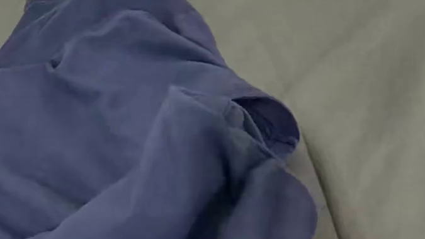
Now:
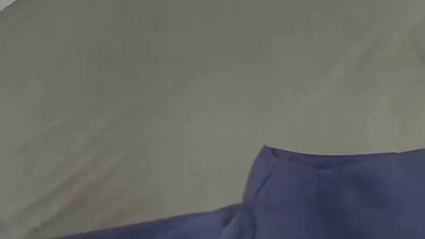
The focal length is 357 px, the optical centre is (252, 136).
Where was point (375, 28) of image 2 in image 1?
[246, 69]
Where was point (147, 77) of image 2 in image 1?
out of view
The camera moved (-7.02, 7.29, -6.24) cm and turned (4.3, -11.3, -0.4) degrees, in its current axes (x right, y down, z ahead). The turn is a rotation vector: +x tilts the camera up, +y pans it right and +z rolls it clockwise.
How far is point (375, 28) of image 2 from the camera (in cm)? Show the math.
Same point in image 1: (246, 69)
Lens distortion: too large to triangulate
Depth by eye ≈ 31.7 cm
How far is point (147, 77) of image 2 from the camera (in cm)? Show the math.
Same point in image 1: out of view, so can't triangulate
Depth by eye ≈ 36.8 cm
